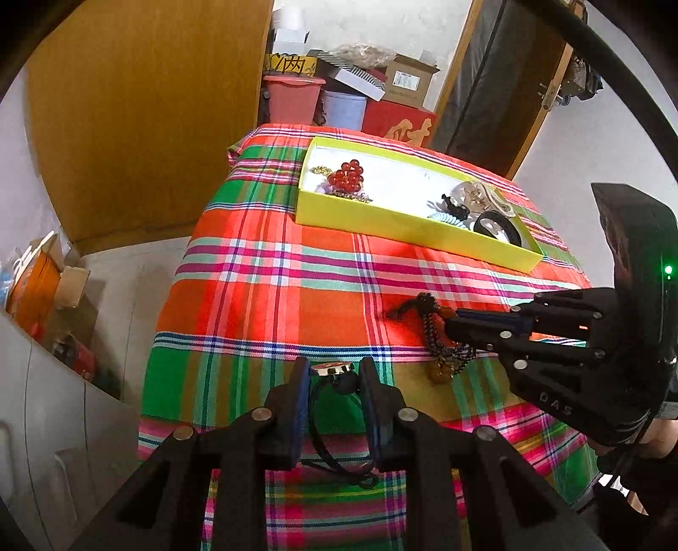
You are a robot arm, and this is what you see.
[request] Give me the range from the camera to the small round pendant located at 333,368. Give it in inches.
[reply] ~4.4 in
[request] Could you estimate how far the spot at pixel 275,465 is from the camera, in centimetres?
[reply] ~6.6 cm
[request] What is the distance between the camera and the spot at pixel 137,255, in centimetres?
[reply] ~74.7 cm
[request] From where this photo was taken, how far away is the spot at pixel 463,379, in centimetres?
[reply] ~15.7 cm
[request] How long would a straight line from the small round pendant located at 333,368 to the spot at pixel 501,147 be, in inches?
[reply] ~88.4 in
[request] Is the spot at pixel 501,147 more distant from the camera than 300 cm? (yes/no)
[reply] no
